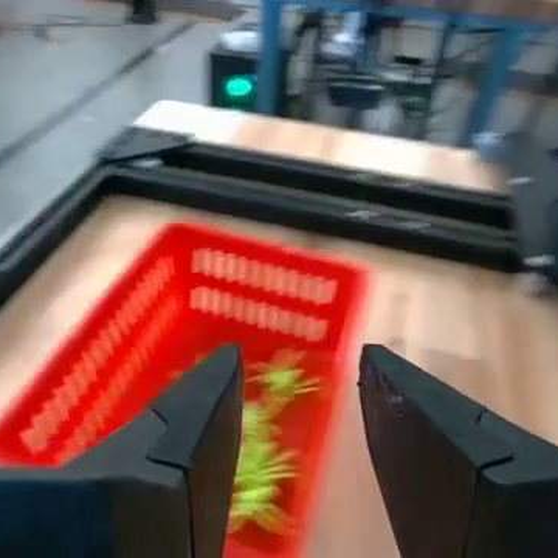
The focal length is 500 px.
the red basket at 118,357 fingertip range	15.3 centimetres.
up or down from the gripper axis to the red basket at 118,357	Down.
